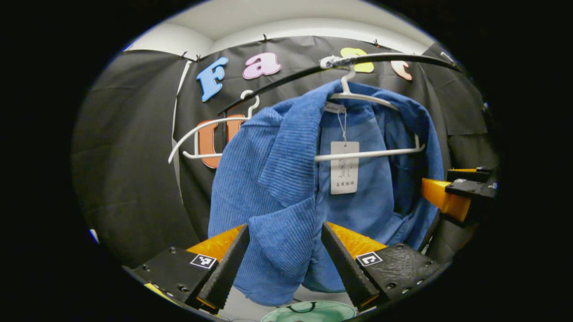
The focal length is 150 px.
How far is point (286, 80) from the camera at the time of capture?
222 mm

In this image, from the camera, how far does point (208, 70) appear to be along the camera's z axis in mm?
604

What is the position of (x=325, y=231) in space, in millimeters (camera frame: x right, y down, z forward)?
(40, 77, 127)

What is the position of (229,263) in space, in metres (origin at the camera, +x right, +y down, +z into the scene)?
(-0.039, 0.079, 0.072)

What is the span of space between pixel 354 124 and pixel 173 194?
2.926 ft

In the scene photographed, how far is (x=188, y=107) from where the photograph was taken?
633mm

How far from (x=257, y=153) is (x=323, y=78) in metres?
0.634

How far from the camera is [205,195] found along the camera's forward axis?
0.684 meters

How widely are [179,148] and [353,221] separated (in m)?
0.877

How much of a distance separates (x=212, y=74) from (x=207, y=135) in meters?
0.441

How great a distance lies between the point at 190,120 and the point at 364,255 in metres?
0.897

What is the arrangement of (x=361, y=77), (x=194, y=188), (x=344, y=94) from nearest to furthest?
1. (x=344, y=94)
2. (x=361, y=77)
3. (x=194, y=188)

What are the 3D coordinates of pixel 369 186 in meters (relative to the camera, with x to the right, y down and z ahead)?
(0.123, 0.037, 0.184)

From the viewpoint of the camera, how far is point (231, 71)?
601mm

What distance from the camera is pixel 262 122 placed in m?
0.163

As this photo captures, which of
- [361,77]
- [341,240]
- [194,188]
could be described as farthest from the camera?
[194,188]

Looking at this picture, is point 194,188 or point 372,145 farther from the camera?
point 194,188

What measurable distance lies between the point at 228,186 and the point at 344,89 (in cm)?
20.6

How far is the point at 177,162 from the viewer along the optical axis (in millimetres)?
670

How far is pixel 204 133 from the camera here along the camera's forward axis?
63.7cm

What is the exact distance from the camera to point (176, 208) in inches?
24.26

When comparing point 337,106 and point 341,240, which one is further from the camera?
point 337,106

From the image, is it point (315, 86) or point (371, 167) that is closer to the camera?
point (371, 167)
